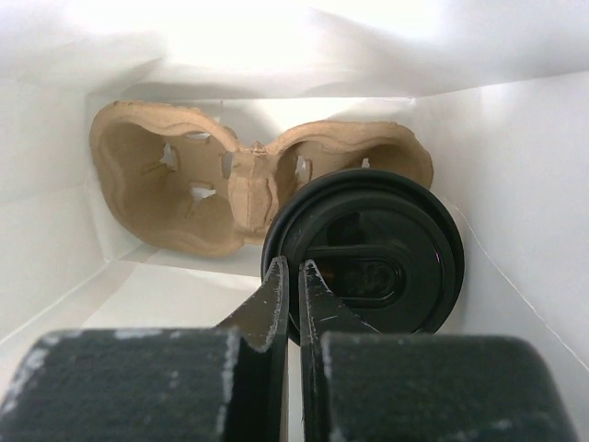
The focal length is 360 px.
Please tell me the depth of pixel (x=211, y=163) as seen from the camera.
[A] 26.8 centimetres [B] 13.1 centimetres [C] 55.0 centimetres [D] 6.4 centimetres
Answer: [A]
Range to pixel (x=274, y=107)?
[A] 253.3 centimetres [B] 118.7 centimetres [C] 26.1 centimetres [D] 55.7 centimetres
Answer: [C]
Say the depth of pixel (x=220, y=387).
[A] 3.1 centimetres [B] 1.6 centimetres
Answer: [A]
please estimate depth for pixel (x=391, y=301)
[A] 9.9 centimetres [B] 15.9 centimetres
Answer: [B]
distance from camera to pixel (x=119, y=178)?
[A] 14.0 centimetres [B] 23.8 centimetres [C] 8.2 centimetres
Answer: [B]
